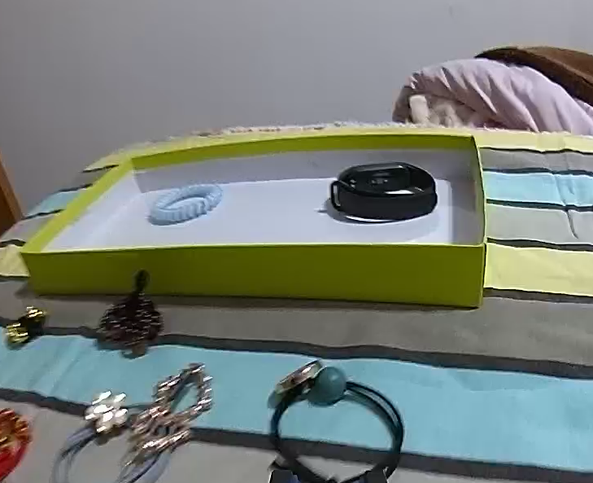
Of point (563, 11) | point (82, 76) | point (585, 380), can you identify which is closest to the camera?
point (585, 380)

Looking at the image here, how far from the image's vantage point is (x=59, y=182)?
1347 mm

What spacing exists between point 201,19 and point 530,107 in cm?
94.3

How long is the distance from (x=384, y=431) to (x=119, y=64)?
129.8 centimetres

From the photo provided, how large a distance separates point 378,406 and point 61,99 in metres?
1.344

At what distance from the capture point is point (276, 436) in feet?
0.576

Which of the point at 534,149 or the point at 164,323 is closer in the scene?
the point at 164,323

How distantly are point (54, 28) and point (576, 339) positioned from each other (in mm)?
1375

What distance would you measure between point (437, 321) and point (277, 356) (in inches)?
2.89

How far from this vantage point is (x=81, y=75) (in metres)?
1.224

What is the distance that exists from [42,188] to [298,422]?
1401mm

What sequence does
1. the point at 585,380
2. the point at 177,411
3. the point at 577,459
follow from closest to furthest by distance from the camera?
the point at 577,459, the point at 585,380, the point at 177,411

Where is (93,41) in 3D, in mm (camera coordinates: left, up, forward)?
(527, 555, 1187)

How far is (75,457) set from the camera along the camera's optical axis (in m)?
0.182

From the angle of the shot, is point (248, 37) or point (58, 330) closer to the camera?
point (58, 330)

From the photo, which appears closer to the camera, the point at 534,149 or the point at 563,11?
the point at 534,149

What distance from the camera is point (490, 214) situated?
29.8 centimetres

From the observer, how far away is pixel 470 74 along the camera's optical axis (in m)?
0.654

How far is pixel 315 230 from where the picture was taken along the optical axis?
0.995ft

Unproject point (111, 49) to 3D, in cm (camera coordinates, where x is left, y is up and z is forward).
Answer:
(48.2, 53.3, 120.8)

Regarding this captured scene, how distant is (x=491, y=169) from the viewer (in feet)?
1.160

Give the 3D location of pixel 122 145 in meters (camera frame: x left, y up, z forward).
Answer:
(0.481, 0.286, 1.335)

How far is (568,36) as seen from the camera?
135.9 cm
